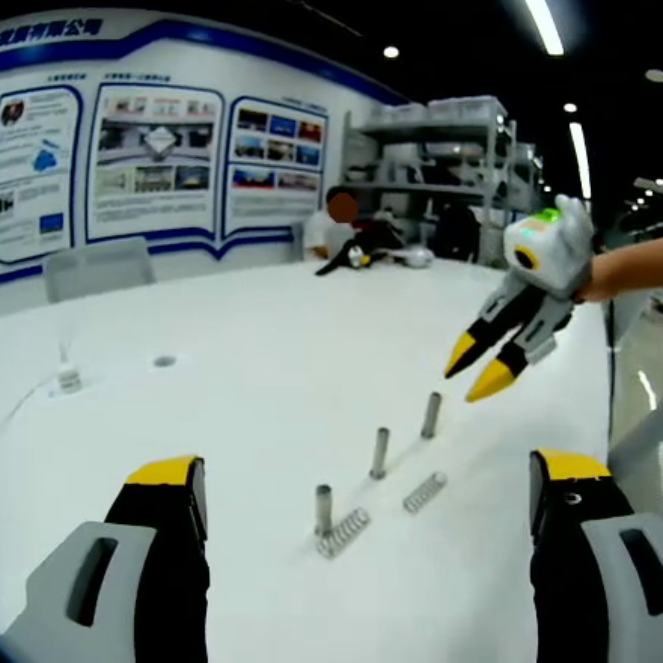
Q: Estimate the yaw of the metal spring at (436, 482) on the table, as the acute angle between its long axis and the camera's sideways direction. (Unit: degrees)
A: 40
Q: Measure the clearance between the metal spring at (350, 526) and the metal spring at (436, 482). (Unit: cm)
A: 3.7
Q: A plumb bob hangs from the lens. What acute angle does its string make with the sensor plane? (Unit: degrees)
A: 22
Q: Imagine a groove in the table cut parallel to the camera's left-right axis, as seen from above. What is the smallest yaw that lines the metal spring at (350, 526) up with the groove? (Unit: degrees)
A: 49
